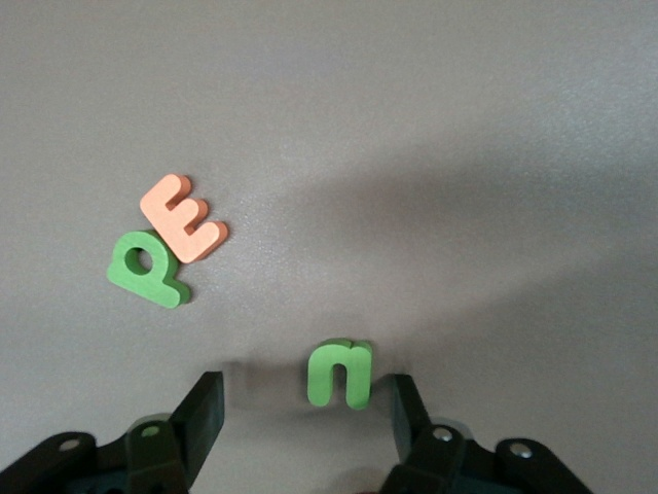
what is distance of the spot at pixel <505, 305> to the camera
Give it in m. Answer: 0.145
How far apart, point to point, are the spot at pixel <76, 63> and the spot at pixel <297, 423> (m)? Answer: 0.170
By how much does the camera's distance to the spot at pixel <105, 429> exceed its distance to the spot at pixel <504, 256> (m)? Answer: 0.027
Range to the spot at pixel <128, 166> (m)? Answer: 0.160
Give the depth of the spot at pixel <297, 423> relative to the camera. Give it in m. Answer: 0.159
